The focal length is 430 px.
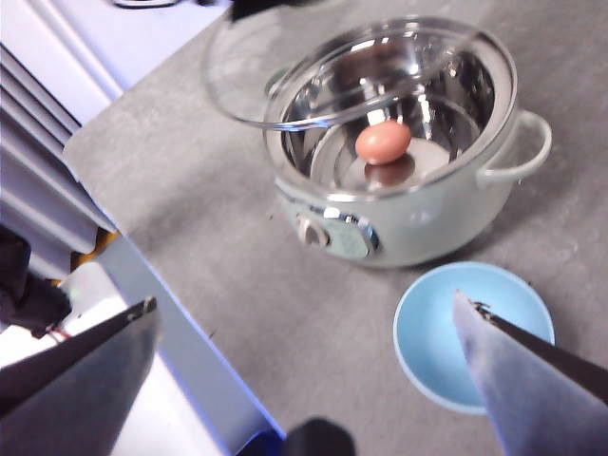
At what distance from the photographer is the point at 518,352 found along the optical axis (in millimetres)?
100

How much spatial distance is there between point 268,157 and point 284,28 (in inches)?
18.84

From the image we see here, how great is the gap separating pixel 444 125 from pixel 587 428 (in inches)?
17.00

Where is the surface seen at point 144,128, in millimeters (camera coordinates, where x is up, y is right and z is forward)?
(170, -289, 745)

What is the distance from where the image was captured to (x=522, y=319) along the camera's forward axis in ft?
1.169

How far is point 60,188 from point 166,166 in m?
1.134

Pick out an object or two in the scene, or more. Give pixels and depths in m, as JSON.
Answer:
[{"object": "steamer", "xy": [408, 190], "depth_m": 0.337}, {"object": "brown egg", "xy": [382, 142], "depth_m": 0.432}, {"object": "plate", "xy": [432, 332], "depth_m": 0.390}]

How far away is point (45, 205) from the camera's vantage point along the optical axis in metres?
1.520

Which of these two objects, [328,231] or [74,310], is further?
[74,310]

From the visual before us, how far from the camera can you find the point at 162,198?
2.062ft

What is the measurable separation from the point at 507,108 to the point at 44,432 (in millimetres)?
365

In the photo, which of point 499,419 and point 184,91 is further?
point 184,91

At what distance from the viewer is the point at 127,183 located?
673mm

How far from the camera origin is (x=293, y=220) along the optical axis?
16.66 inches

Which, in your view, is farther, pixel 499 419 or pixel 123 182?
pixel 123 182

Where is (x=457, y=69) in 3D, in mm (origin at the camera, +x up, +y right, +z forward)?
(158, 146, 433)

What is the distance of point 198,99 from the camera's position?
0.744m

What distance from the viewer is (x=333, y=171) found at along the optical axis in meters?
0.483
